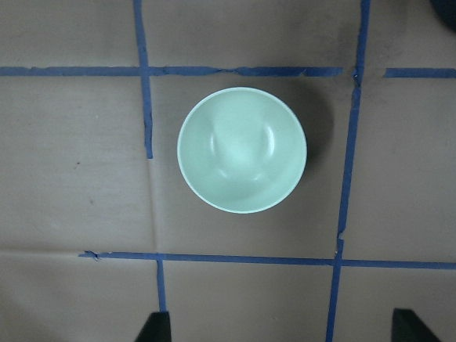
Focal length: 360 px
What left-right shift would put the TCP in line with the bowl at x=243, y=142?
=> Left 2.4cm.
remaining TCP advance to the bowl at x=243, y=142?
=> 27.0cm.
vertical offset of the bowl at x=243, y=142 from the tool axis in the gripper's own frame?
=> Up 8.6cm.
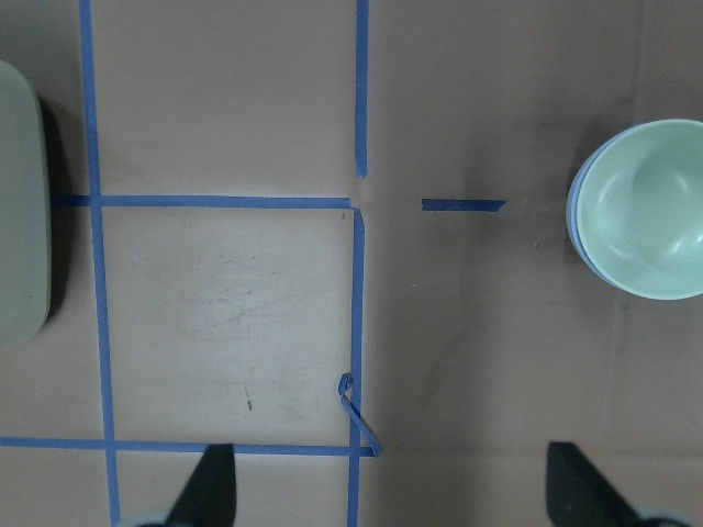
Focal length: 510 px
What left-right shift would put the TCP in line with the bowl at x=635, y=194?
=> Right 23.3cm.
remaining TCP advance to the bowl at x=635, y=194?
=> 29.3cm.
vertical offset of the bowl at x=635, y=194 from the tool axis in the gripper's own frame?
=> Up 8.9cm.
